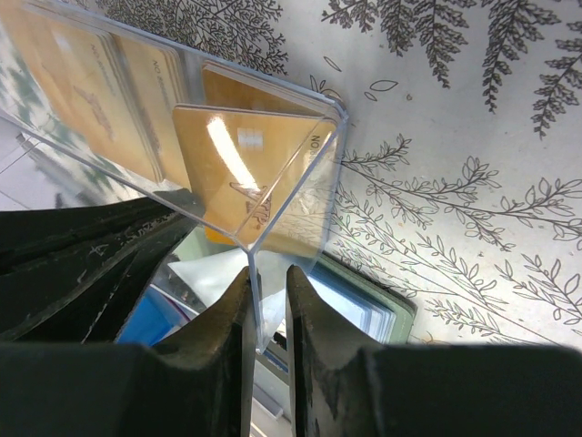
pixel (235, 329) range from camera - 8.5 centimetres
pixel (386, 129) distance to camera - 12.6 centimetres
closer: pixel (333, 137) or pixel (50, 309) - pixel (50, 309)
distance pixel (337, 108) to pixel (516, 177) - 5.7 centimetres
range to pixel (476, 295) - 15.1 centimetres
